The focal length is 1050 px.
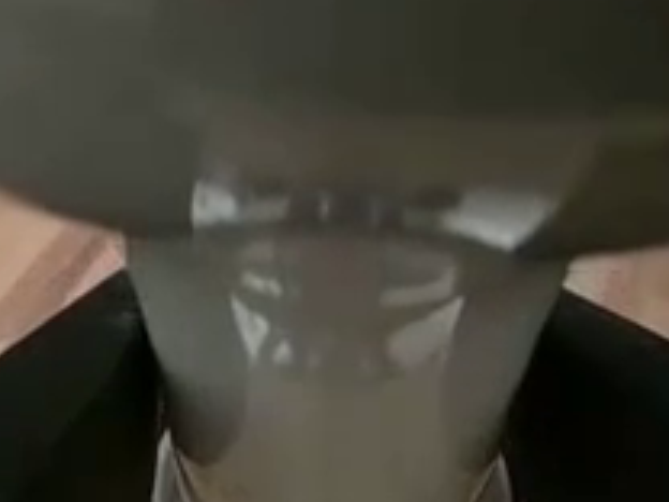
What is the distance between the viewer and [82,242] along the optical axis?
241mm

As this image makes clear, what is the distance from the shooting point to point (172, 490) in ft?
0.328

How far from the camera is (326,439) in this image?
0.080 m

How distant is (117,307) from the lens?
93 millimetres

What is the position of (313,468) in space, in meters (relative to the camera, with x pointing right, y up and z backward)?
(-0.002, -0.017, -0.083)

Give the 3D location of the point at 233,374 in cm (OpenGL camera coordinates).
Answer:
(-0.8, -0.9, -7.7)

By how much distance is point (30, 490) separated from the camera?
0.064 metres

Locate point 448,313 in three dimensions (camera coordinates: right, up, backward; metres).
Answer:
(0.007, -0.004, -0.070)

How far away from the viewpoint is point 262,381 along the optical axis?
76mm

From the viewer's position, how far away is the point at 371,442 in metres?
0.080

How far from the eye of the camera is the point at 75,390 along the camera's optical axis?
0.251ft

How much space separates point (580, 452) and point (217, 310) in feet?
0.113

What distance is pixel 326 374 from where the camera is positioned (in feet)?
0.243
